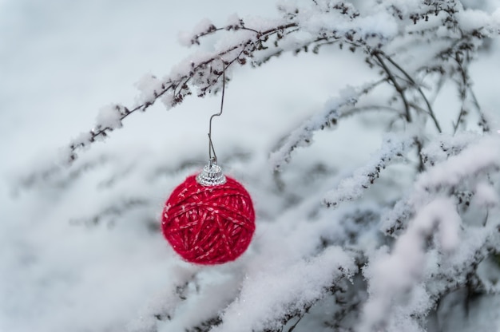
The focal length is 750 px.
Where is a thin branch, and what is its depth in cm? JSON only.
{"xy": [418, 89], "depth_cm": 51.1}
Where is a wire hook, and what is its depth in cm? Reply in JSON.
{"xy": [210, 142], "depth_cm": 46.4}
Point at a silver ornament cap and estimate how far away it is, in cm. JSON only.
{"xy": [211, 175], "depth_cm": 45.0}
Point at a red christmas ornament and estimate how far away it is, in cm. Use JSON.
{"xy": [209, 218], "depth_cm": 43.7}
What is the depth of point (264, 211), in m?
0.647
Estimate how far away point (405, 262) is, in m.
0.384
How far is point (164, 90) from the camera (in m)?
0.433
